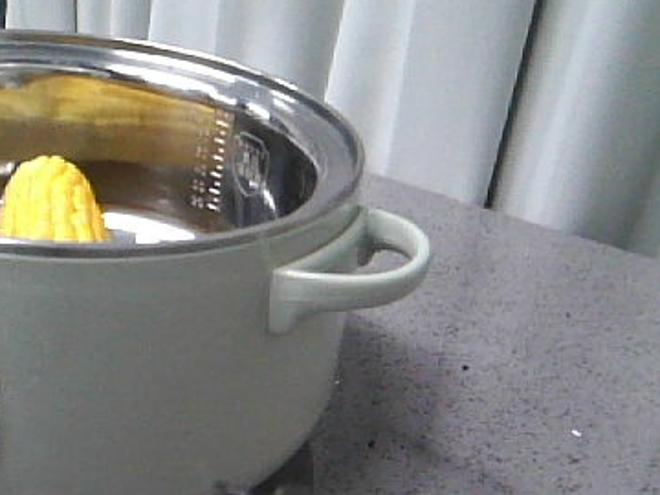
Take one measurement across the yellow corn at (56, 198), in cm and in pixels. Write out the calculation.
Actual size ≈ 4.2 cm
Endpoints: (2, 198), (96, 198)
Apparent size = 96 - 2 = 94 px
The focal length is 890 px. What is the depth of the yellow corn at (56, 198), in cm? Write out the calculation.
Distance = focal length × actual size / apparent size = 890 × 4.2 / 94 = 39.8 cm
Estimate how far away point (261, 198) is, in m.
0.440
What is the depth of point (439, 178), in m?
0.704
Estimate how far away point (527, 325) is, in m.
0.539
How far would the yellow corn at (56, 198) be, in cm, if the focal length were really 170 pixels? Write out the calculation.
Distance = focal length × actual size / apparent size = 170 × 4.2 / 94 = 7.6 cm
